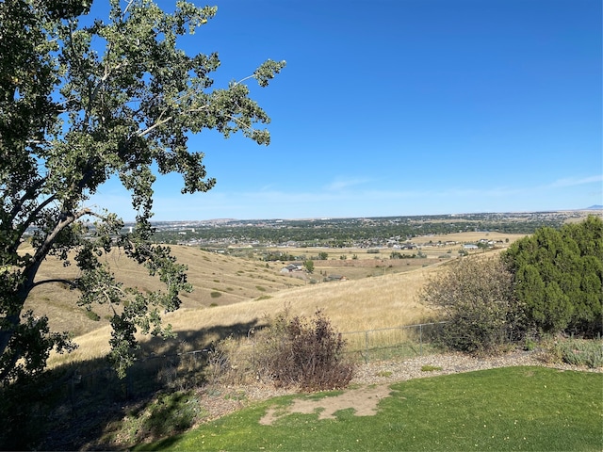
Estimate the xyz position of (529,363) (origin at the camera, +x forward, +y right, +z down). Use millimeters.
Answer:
(15367, 8718, 5288)

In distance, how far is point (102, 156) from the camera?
27.7 feet

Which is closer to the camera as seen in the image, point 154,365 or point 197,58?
point 197,58

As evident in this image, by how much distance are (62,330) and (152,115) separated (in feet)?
136

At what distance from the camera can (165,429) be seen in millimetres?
12148

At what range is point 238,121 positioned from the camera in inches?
458

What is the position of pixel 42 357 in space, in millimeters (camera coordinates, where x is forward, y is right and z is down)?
(9891, -6378, 3241)

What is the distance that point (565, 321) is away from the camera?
16.7 metres

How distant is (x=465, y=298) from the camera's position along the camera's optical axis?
17.5 metres

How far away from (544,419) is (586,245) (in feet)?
33.6

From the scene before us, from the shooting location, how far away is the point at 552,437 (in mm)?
9156

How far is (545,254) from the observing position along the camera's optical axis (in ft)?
57.6

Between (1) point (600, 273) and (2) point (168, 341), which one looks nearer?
(1) point (600, 273)

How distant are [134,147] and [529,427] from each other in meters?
12.5

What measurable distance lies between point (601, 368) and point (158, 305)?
14960 millimetres

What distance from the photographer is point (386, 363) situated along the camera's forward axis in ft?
56.9

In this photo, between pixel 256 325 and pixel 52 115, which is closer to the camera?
pixel 52 115

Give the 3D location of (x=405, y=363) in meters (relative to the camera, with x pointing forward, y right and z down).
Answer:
(17.09, 4.44, 5.88)

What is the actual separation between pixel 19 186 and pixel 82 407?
8.84m

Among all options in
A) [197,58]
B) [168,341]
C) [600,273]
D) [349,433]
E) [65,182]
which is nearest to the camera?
[65,182]

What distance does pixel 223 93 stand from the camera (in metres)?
11.5

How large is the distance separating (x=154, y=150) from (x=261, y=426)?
838 centimetres

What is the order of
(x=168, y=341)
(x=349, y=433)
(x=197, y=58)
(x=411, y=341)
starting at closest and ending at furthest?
(x=349, y=433) < (x=197, y=58) < (x=411, y=341) < (x=168, y=341)
